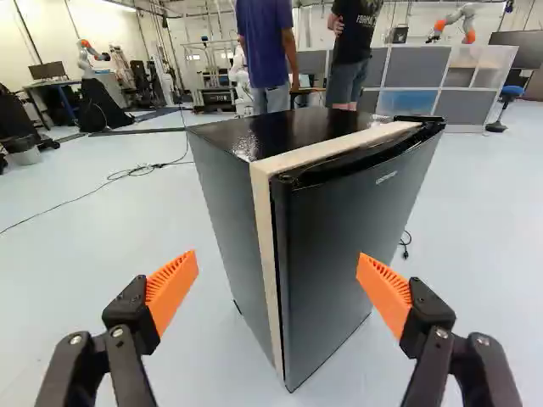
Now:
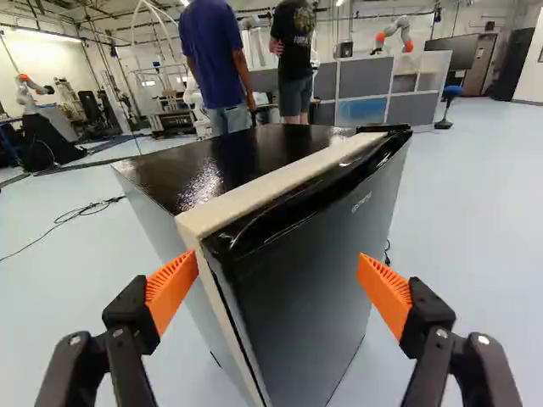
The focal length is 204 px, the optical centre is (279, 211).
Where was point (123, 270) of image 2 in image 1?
[165, 225]
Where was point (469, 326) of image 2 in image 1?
[476, 324]
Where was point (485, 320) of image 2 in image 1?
[493, 322]
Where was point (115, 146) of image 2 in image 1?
[160, 116]
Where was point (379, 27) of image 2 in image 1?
[440, 13]
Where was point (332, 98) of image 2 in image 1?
[376, 86]
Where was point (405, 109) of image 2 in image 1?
[455, 106]
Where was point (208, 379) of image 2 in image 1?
[230, 320]
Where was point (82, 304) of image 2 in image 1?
[131, 248]
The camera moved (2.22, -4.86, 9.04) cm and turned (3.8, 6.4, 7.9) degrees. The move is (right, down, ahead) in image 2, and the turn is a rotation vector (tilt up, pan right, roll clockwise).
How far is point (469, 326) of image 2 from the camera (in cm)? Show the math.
Match in image 1: (476, 324)
Lens distortion: too large to triangulate
Estimated depth: about 82.7 cm
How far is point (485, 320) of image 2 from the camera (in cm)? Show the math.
Match in image 1: (493, 322)
Lens distortion: too large to triangulate
Estimated depth: about 84.0 cm
